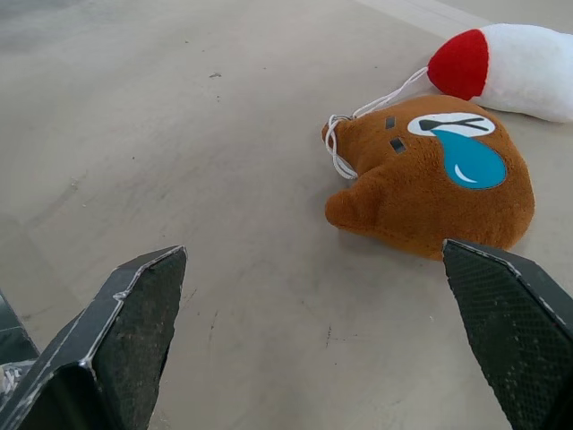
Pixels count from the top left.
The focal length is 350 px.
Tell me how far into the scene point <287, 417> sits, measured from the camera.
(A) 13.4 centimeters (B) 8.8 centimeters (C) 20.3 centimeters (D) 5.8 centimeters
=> (A) 13.4 centimeters
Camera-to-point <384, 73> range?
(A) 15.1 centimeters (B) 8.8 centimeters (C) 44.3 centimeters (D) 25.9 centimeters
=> (D) 25.9 centimeters
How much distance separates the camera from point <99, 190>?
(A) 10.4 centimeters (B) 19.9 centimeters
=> (B) 19.9 centimeters
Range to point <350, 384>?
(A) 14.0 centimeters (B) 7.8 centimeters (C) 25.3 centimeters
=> (A) 14.0 centimeters
